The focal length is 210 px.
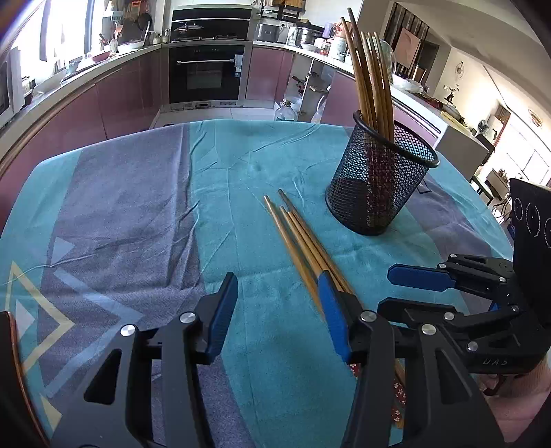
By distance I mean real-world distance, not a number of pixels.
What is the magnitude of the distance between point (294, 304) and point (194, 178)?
5.95 inches

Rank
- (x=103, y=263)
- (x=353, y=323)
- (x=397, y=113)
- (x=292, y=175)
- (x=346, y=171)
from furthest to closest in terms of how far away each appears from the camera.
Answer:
(x=397, y=113) → (x=292, y=175) → (x=346, y=171) → (x=103, y=263) → (x=353, y=323)

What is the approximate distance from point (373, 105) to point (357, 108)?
0.96 meters

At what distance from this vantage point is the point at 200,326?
0.07 m

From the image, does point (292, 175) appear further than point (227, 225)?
Yes

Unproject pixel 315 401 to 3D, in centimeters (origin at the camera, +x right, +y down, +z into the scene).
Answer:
(2.4, 11.3, 9.6)

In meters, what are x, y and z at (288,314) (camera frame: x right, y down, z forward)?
(0.008, 0.062, 0.135)

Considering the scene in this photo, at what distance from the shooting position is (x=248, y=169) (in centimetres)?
22.4

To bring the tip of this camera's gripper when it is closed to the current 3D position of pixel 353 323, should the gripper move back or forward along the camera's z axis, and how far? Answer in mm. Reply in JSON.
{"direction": "back", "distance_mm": 60}

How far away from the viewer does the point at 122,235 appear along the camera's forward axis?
0.471 ft

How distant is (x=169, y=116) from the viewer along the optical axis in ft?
5.68

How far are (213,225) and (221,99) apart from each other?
224.7 centimetres

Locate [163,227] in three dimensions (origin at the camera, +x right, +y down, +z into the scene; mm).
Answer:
(-95, 4, 158)

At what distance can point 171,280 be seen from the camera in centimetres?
13.2

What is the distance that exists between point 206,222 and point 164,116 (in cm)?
217.4

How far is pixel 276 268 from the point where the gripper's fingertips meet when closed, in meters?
0.03

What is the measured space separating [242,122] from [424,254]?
290mm

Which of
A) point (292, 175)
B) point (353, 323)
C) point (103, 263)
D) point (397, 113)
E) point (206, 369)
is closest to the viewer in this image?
point (353, 323)

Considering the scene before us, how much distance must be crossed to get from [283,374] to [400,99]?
0.93m

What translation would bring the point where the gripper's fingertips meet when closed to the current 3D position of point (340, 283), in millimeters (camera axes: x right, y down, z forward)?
(50, 13, 25)

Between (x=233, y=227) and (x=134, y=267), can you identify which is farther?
(x=233, y=227)

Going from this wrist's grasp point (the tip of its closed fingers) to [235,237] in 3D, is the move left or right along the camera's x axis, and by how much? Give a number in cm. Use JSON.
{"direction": "left", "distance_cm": 3.3}

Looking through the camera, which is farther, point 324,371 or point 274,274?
point 274,274

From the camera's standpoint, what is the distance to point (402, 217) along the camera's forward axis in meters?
0.22

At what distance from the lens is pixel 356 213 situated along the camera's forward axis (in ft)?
0.61

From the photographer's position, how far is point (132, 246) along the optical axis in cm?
14.0

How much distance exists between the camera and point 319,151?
0.28m
